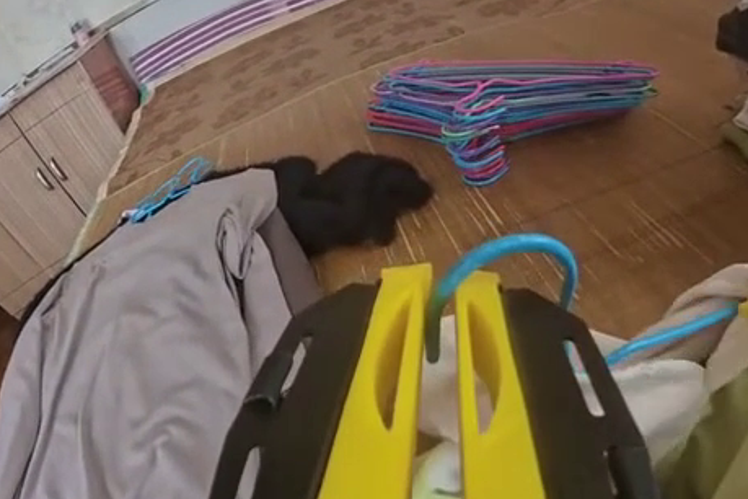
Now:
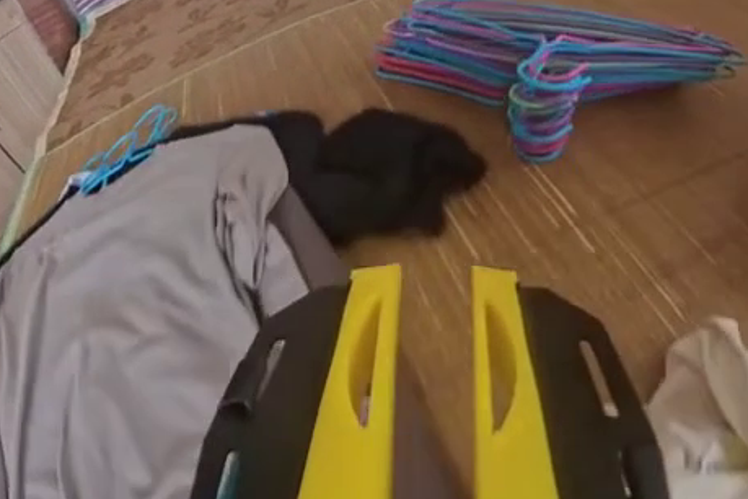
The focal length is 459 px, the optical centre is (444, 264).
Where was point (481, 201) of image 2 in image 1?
[426, 217]
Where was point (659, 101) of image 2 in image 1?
[598, 129]
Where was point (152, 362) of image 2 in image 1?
[164, 334]
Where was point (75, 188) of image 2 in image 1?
[126, 219]
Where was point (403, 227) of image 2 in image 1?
[363, 239]
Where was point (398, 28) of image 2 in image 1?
[381, 87]
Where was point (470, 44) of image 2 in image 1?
[429, 96]
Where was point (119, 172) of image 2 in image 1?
[161, 206]
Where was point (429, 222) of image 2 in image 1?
[382, 235]
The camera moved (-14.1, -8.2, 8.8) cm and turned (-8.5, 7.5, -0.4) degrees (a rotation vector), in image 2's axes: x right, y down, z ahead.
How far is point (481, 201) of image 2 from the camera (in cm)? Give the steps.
In image 1: (426, 217)
Lens distortion: small
Without the rotation = (426, 217) rotated by (8.5, -7.5, 0.4) degrees = (364, 145)
Disparity in x = 364 - 481 = -117 px
Pixels from centre = 364 - 444 = -80 px
Depth = (focal length × move right - pixels from centre × move ahead) / disparity = (459 × (-14.1) - (-80) × 8.8) / (-117) = (-6471.9 - (-704)) / (-117) = -5767.9 / (-117) = 49.3 cm
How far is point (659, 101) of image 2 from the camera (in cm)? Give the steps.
In image 1: (598, 129)
Lens distortion: too large to triangulate
Depth by eye ≈ 56.1 cm
